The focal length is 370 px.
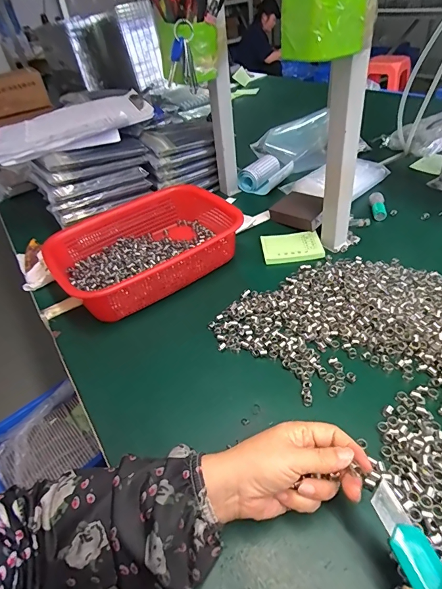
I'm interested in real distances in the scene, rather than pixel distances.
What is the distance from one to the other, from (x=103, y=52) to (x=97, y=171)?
156.7 centimetres

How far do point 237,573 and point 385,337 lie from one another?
0.29 meters

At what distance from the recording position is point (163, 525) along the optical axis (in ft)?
0.88

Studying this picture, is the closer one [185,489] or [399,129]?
[185,489]

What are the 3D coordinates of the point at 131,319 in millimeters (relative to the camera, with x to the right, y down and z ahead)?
(-131, 37, 537)

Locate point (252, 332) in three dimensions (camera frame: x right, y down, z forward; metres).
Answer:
(0.042, 0.050, 0.481)

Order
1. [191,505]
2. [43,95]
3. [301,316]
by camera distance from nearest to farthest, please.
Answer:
1. [191,505]
2. [301,316]
3. [43,95]

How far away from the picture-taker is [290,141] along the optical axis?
0.91m

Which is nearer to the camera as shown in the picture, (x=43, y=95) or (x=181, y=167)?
(x=181, y=167)

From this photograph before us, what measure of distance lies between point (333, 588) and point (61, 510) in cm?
21.9

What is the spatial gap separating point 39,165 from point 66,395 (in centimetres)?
73.6

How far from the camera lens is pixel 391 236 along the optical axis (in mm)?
632

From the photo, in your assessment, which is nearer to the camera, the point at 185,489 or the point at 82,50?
the point at 185,489

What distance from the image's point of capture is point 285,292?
1.735ft

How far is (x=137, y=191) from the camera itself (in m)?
0.74

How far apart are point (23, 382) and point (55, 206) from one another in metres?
1.71

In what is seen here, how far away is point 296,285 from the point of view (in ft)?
1.76

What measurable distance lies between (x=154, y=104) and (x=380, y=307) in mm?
630

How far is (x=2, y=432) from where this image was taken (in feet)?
3.54

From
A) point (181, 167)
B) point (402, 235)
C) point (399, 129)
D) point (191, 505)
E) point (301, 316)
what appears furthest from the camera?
point (399, 129)

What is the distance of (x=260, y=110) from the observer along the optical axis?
5.946 ft

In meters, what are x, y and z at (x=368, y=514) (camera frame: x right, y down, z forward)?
(0.130, 0.194, 0.325)

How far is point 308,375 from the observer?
42.3cm
